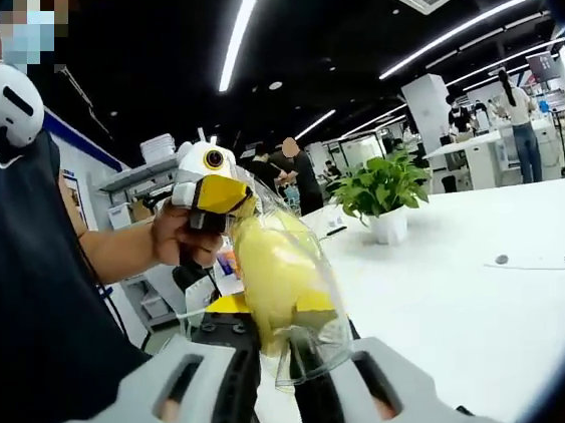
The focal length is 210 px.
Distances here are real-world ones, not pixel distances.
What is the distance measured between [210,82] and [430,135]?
16.520ft

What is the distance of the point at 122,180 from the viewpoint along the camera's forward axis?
6.296 ft

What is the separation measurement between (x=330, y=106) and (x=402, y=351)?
5374mm

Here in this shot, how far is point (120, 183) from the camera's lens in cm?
198.5

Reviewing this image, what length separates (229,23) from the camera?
1.455 m

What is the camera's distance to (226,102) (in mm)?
3195

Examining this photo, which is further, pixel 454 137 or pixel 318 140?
pixel 318 140

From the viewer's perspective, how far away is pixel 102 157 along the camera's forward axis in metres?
2.258

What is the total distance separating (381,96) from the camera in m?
4.716

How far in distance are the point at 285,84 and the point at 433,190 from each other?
3289 millimetres

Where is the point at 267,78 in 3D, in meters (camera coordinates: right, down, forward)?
(-0.228, -2.093, 2.861)

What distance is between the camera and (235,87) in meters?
2.834

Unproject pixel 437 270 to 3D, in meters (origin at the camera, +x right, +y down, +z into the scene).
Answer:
(0.401, 0.160, 0.427)

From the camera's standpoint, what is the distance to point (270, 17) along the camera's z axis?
152.7 cm

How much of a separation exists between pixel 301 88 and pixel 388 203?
144.54 inches

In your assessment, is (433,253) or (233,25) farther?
(233,25)

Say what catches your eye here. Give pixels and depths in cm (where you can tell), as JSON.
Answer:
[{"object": "clear plastic bag", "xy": [300, 308]}, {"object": "yellow silicone block", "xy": [273, 267]}, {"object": "potted plant", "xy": [381, 186], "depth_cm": 62.3}, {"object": "wide white table", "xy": [476, 311]}]

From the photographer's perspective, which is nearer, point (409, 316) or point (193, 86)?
point (409, 316)
